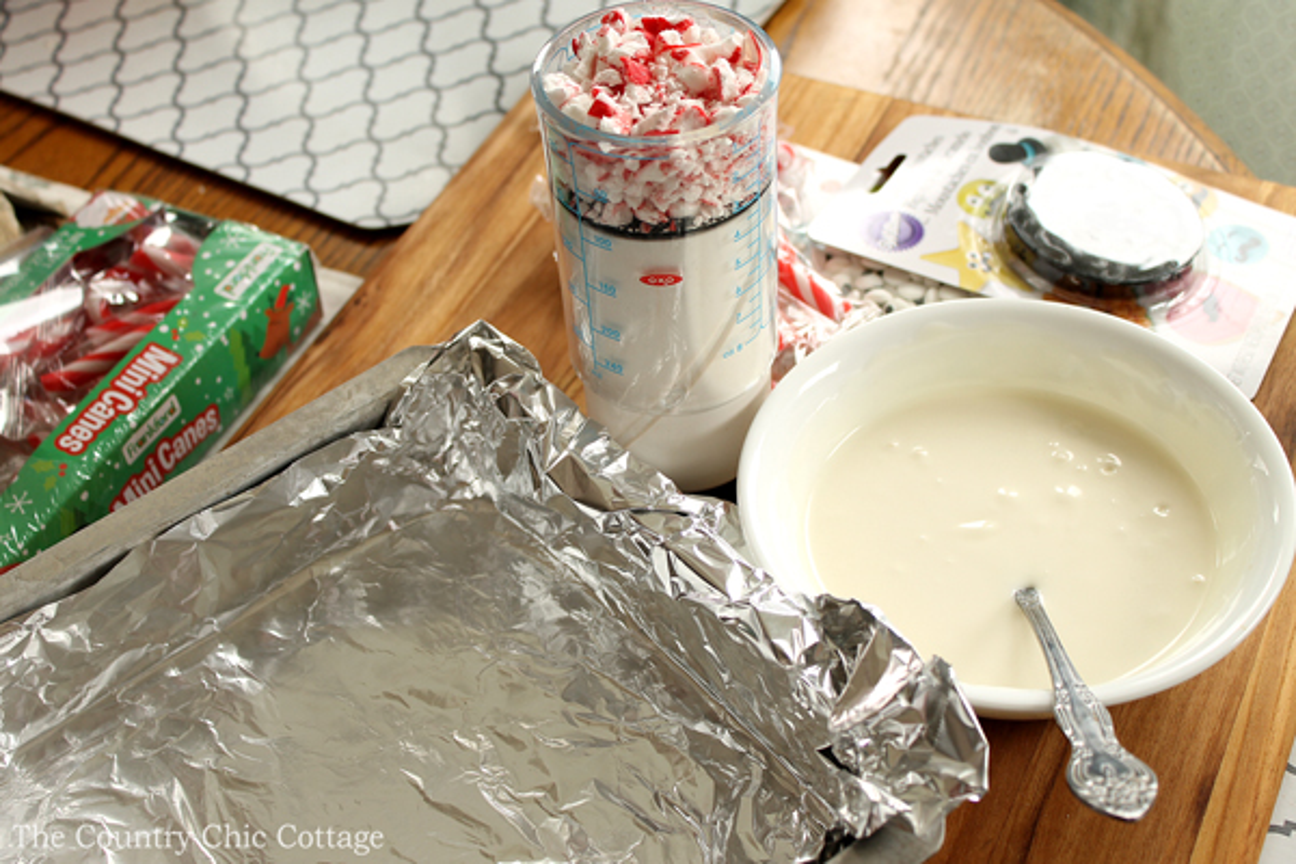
**Does the melted white chocolate stretch wider than 80 mm?
A) No
B) Yes**
B

**What is the depth value of the metal spoon?
A) 508 mm
B) 76 mm
C) 144 mm
D) 270 mm**
A

**distance from camera to the melted white chocolate?
A) 600 mm
B) 1228 mm**
A

